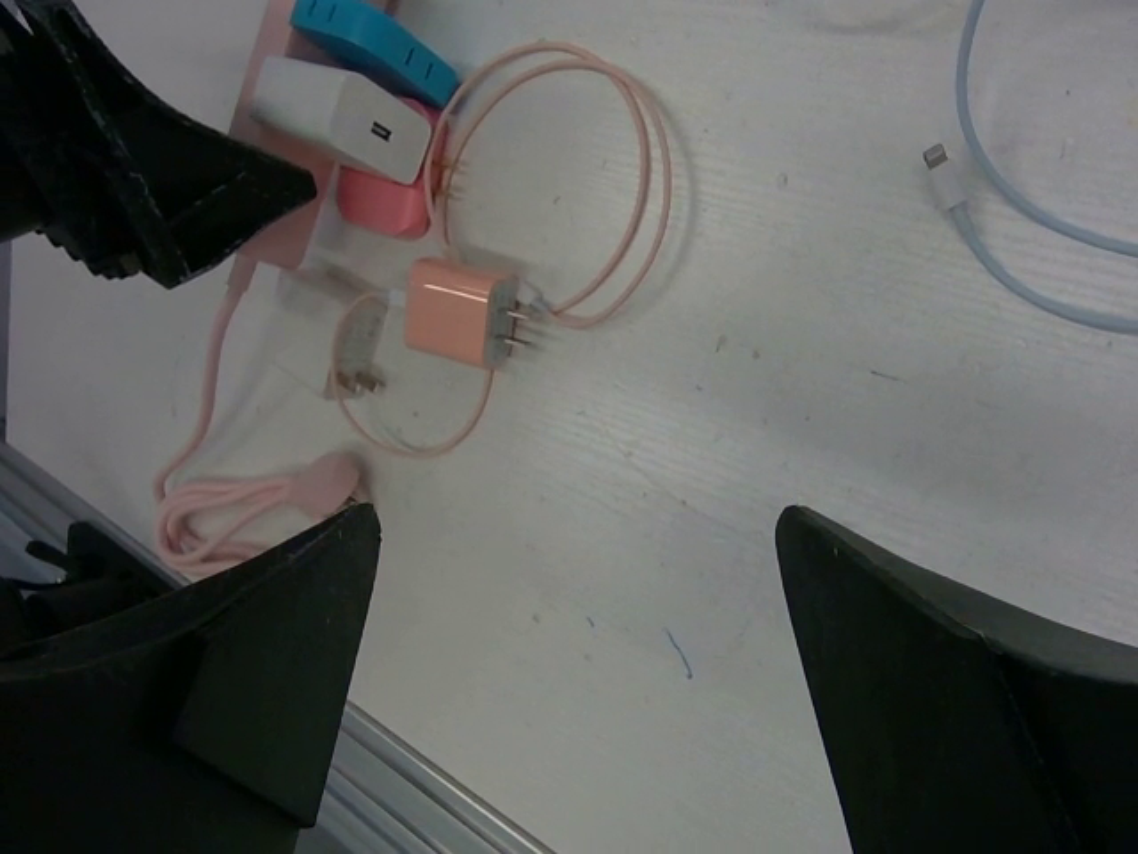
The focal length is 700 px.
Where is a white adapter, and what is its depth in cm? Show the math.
Location: (329, 107)
Edge pixels: (325, 150), (363, 77)
Apparent span = sqrt((363 - 325)**2 + (150 - 77)**2) = 82 px
Actual span ~ 3.3 cm
Distance from the camera = focal length * actual span / apparent span = 700 * 3.3 / 82 = 28.2 cm
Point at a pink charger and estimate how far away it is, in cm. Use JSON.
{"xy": [381, 205], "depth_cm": 34.6}
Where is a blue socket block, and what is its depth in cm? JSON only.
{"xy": [352, 31], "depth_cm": 27.9}
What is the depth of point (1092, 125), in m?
0.213
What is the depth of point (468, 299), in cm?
30.0
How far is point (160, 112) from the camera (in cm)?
25.2
